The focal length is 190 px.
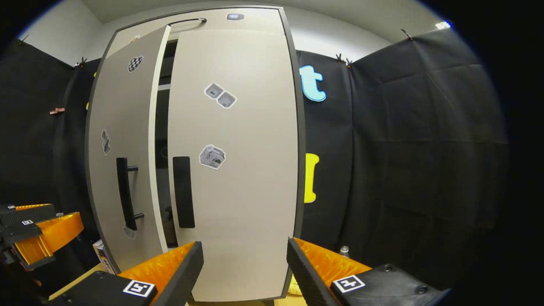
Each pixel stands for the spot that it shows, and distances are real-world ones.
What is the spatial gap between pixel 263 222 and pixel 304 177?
0.443ft

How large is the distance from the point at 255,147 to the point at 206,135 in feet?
0.32

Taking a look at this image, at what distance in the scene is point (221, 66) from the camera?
336mm

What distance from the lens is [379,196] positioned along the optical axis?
880 mm

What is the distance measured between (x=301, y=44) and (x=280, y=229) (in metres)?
1.37

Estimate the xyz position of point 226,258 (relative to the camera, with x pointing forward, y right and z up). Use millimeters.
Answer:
(330, -90, -264)

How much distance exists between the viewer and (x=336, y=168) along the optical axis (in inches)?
42.86

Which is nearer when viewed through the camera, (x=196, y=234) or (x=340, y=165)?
(x=196, y=234)

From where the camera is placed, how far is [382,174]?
2.911ft

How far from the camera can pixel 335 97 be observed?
3.657 ft

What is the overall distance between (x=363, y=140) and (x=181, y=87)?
3.469ft

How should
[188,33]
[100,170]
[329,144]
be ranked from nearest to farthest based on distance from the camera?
[100,170] < [188,33] < [329,144]

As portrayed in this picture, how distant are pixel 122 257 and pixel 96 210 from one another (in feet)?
0.47

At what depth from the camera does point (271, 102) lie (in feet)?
1.16

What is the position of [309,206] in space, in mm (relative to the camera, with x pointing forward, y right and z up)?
(1049, 240, -362)

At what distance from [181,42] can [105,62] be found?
218mm

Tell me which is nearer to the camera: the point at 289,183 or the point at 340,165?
the point at 289,183

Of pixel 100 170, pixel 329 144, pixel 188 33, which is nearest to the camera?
pixel 100 170

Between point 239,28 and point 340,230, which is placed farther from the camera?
point 340,230

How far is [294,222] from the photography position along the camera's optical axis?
1.193 ft

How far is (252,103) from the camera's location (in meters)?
0.35

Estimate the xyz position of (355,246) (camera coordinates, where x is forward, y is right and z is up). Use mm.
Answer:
(942, 576, -660)

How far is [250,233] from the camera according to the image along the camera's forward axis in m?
0.34
